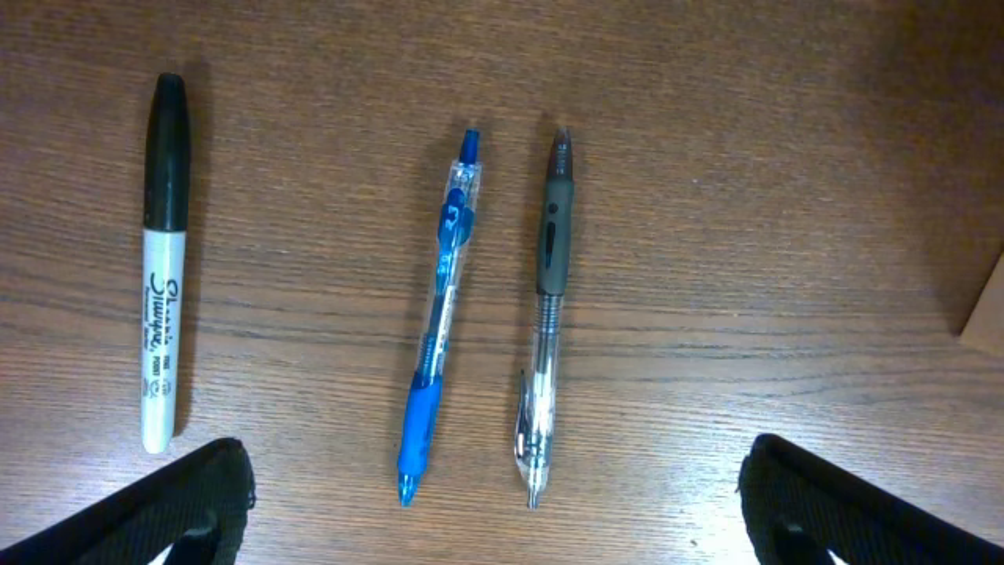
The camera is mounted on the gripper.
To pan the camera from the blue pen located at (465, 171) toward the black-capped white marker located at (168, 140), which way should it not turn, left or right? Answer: Right.
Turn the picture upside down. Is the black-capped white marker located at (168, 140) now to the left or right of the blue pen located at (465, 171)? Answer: Right.
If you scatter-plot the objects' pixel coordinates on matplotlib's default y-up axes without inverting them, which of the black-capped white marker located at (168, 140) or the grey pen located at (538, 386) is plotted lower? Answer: The black-capped white marker.
